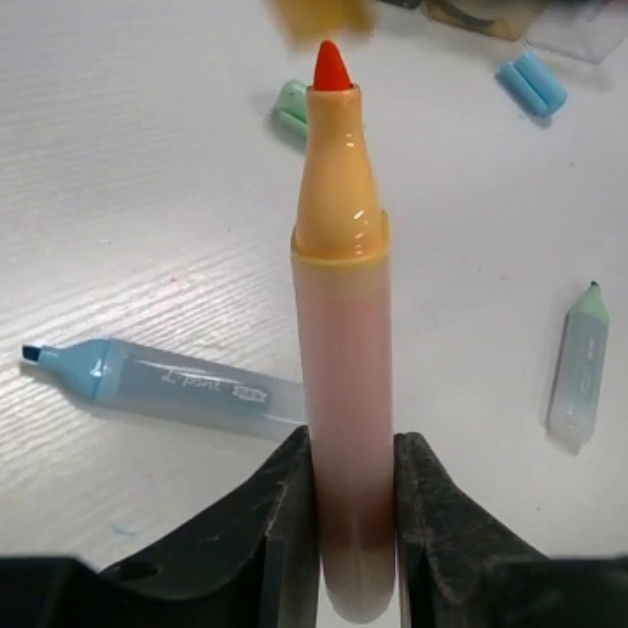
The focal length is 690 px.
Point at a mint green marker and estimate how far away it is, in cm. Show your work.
Position in the image: (578, 364)
Edge pixels: (554, 363), (603, 371)
Span in pixels = sqrt((603 - 554)^2 + (371 - 363)^2) = 50 px
True span ≈ 2.5 cm
Depth = focal length * true span / span in pixels = 690 * 2.5 / 50 = 34.5 cm
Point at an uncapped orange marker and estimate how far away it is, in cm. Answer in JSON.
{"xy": [343, 359], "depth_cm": 10.1}
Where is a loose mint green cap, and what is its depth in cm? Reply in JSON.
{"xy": [291, 109], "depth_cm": 31.9}
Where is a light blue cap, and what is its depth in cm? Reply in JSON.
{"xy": [530, 84], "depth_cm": 42.9}
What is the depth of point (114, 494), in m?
0.227
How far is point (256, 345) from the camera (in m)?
0.276
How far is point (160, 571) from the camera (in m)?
0.074
